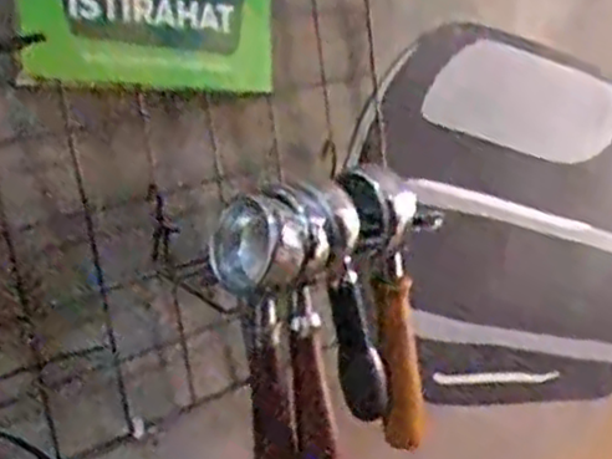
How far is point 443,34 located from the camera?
83.5 centimetres

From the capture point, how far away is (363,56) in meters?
0.756

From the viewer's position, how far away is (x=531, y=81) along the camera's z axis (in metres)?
0.946

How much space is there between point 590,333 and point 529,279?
143 mm

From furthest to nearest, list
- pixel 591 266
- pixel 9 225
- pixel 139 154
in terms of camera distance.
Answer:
pixel 591 266 → pixel 139 154 → pixel 9 225

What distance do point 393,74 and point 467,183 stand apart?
18.1 cm

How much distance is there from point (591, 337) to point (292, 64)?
587 mm

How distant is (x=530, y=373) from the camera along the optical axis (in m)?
1.001

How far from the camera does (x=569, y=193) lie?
3.370ft

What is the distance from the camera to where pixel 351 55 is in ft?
2.452

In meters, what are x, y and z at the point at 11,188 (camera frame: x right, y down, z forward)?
(-0.191, -0.026, 0.576)

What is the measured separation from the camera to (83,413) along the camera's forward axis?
640 millimetres

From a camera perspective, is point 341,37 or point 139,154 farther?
point 341,37

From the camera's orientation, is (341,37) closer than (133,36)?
No

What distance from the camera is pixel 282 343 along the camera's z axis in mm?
631

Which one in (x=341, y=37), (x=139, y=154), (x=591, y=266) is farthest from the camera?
(x=591, y=266)

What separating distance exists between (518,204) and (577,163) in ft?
0.358

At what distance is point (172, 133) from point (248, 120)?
0.217 feet

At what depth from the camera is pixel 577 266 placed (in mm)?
1050

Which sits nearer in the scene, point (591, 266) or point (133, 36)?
point (133, 36)

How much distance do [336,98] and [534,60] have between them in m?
0.304

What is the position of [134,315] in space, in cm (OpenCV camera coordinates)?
(-12.7, 6.4, 65.1)

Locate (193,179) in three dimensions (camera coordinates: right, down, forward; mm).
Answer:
(-85, -37, 669)
